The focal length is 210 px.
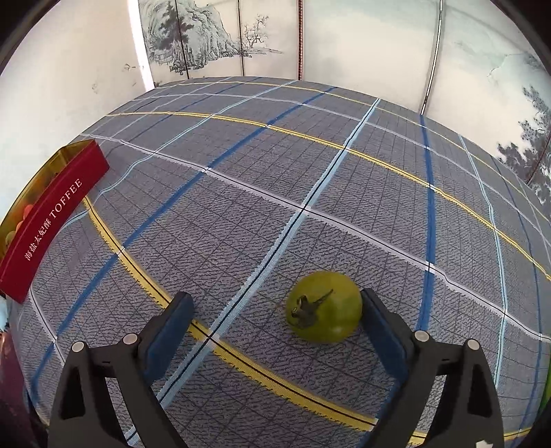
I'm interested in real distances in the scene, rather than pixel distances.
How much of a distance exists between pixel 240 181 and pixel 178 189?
0.058m

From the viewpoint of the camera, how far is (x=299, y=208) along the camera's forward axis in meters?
0.158

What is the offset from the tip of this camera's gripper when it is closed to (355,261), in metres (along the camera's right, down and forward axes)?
(0.051, -0.019, 0.000)

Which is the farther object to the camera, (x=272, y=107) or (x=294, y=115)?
(x=272, y=107)

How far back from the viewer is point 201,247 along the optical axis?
0.453ft

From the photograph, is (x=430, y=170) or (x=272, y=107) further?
(x=272, y=107)

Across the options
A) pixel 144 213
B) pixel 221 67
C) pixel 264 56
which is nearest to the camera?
pixel 144 213

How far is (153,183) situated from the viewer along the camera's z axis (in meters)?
0.184

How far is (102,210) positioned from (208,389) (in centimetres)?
19.7

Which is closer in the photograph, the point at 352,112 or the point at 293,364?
the point at 293,364

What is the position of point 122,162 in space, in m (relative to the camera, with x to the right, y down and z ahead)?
(-0.205, -0.097, 0.221)

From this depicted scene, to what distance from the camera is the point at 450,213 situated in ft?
0.505

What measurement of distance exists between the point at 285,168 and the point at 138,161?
0.186m

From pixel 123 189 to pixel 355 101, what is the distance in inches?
15.98

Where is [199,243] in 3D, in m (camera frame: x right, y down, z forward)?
(-0.052, 0.006, 0.140)

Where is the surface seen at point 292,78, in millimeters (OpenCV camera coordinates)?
(79, -662, 724)

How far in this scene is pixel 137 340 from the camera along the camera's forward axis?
6.2 centimetres

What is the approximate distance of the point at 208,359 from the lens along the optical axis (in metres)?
0.095

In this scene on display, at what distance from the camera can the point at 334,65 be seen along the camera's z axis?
579 millimetres

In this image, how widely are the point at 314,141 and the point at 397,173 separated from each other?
9.8cm

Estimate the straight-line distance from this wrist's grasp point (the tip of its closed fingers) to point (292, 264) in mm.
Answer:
20

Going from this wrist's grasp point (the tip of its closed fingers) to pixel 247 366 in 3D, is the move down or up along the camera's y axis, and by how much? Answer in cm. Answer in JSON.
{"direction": "down", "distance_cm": 3.2}

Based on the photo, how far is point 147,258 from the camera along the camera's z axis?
13.3cm

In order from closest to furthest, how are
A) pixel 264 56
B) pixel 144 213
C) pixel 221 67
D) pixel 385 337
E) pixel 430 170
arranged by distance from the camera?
pixel 385 337, pixel 144 213, pixel 430 170, pixel 264 56, pixel 221 67

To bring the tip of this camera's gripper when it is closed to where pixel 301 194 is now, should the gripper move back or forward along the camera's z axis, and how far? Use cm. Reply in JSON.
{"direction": "forward", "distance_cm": 3.7}

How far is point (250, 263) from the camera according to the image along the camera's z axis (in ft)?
0.429

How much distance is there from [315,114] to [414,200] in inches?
7.67
